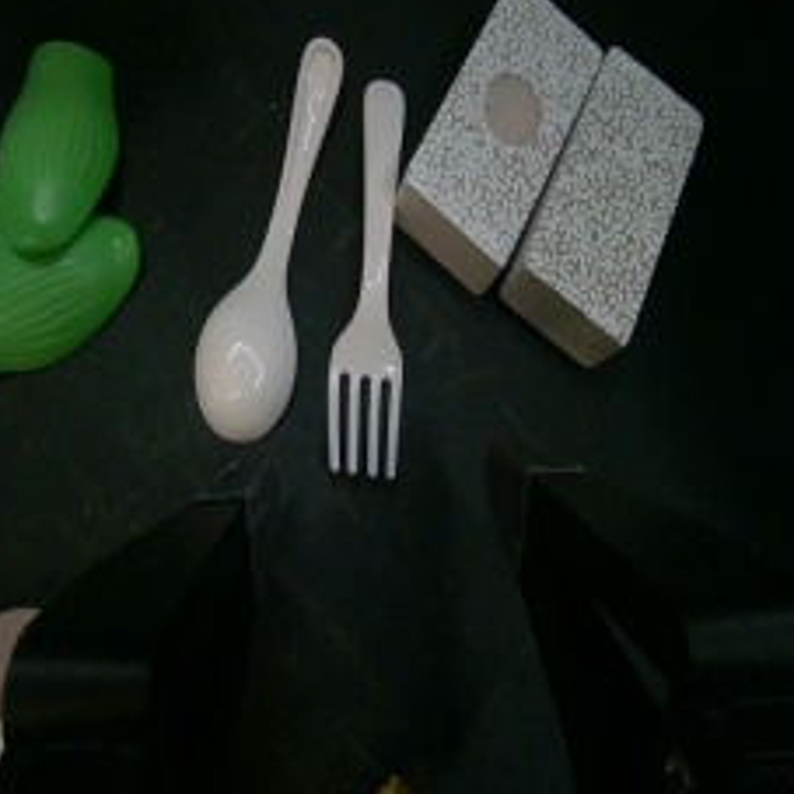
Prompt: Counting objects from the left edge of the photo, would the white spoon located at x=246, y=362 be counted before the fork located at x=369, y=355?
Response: yes

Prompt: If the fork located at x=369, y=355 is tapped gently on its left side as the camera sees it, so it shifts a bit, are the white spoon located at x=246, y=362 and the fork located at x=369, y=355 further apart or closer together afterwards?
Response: further apart

